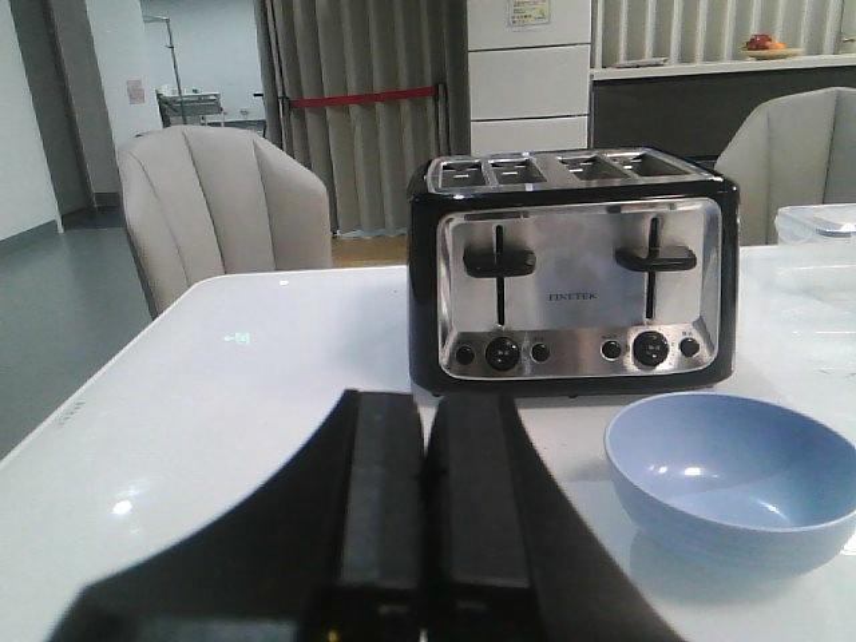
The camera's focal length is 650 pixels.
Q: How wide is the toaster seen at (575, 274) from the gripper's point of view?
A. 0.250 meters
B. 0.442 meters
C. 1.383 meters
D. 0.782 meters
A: A. 0.250 meters
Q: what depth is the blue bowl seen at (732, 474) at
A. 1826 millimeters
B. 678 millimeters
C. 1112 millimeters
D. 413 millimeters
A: D. 413 millimeters
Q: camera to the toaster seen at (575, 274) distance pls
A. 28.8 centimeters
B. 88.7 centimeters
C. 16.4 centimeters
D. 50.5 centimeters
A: D. 50.5 centimeters
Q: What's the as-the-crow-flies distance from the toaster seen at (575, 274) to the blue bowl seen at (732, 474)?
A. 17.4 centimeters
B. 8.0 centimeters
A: A. 17.4 centimeters
